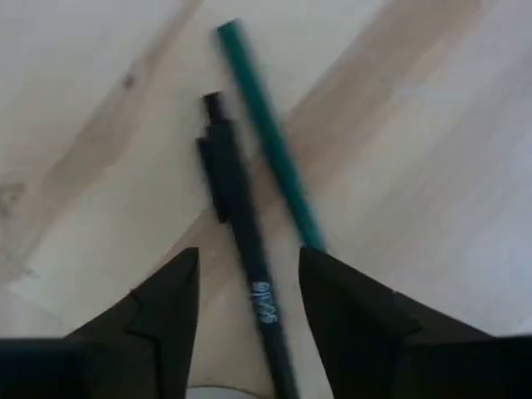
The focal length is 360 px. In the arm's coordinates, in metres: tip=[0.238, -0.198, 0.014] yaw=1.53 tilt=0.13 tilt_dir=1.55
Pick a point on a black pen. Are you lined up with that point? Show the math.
Black pen: at (253, 263)
Spot straight below the gripper: (239, 232)
Error right in the picture ≈ 0.005 m
Error up in the picture ≈ -0.013 m
Picture right, in the arm's axes = (cos(yaw), sin(yaw)) = (cos(1.53), sin(1.53)) = (0.041, 0.999)
Picture up, in the arm's axes = (-sin(yaw), cos(yaw)) = (-0.999, 0.041)
Move = error right × picture right + error up × picture up = 0.005 × (0.041, 0.999) + (-0.013) × (-0.999, 0.041) = (0.013, 0.004) m
Target = tip + move = (0.238, -0.198) + (0.013, 0.004) = (0.251, -0.194) m
Distance to move = √(0.013² + 0.004²) = 0.014 m
Lined up (within 0.02 m)? 0.014 < 0.02, so yes
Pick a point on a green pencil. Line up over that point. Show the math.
Green pencil: at (267, 132)
Spot straight below the gripper: (239, 232)
Error right in the picture ≈ 0.010 m
Error up in the picture ≈ 0.035 m
Picture right, in the arm's axes = (cos(yaw), sin(yaw)) = (cos(1.53), sin(1.53)) = (0.041, 0.999)
Picture up, in the arm's axes = (-sin(yaw), cos(yaw)) = (-0.999, 0.041)
Move = error right × picture right + error up × picture up = 0.010 × (0.041, 0.999) + 0.035 × (-0.999, 0.041) = (-0.035, 0.011) m
Target = tip + move = (0.238, -0.198) + (-0.035, 0.011) = (0.203, -0.187) m
Distance to move = √((-0.035)² + 0.011²) = 0.037 m
Lined up to begin with (within 0.02 m)? 0.037 ≥ 0.02, so no
